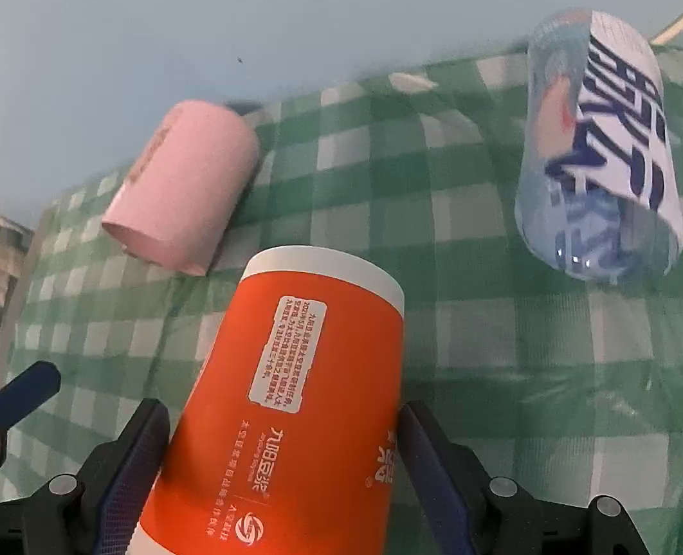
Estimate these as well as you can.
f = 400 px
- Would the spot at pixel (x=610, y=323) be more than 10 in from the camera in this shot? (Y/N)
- N.
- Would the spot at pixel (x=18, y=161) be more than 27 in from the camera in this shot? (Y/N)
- N.
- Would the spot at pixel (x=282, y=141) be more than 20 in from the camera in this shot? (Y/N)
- N.
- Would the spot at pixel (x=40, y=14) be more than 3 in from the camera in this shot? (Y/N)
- Y.
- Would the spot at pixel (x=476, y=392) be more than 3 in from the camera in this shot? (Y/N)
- Y.
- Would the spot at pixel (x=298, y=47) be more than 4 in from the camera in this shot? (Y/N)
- Y.
